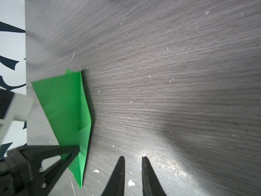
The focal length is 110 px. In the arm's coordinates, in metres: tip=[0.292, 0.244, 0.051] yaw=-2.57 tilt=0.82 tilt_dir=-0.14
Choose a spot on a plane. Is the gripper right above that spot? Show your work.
Plane: at (65, 105)
Where the gripper would land: (153, 147)
Gap right in the image ≈ -0.147 m
Gap up in the image ≈ 0.045 m
Image right, in the arm's axes = (cos(yaw), sin(yaw)) = (cos(-2.57), sin(-2.57)) = (-0.841, -0.541)
Image up, in the arm's axes = (-sin(yaw), cos(yaw)) = (0.541, -0.841)
Move = gap right · image right + gap up · image up = -0.147 · (-0.841, -0.541) + 0.045 · (0.541, -0.841) = (0.148, 0.042) m
New position = tip + move = (0.292, 0.244) + (0.148, 0.042) = (0.440, 0.286) m
Distance to move = √(0.148² + 0.042²) = 0.154 m
Lined up (within 0.02 m)? 0.154 ≥ 0.02, so no
